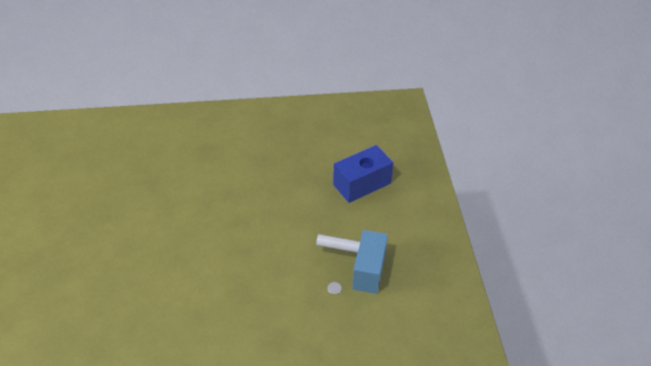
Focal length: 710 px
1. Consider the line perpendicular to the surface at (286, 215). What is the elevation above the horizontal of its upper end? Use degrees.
90 deg.
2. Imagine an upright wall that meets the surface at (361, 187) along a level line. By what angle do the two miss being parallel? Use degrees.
0 deg.
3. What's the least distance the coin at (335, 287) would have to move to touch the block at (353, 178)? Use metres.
0.160 m.
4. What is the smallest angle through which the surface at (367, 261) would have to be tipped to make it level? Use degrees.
0 deg.
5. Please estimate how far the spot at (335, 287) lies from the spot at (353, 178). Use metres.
0.185 m.
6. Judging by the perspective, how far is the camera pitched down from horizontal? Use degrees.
47 deg.
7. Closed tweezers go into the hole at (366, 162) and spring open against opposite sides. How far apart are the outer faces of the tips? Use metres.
0.025 m.
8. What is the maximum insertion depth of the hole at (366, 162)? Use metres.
0.013 m.
